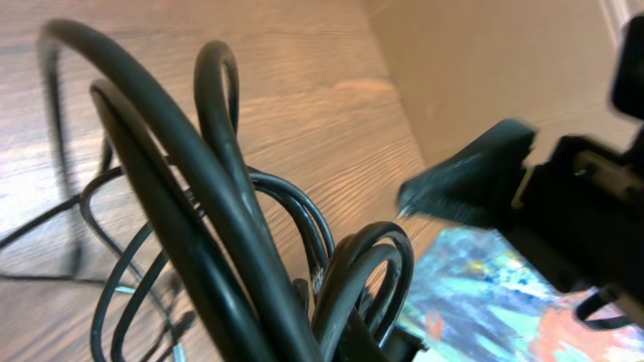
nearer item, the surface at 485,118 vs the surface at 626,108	the surface at 626,108
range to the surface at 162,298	36.3cm
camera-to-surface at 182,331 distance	36.9cm
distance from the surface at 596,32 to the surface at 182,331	80.6cm
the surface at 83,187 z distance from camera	33.5cm
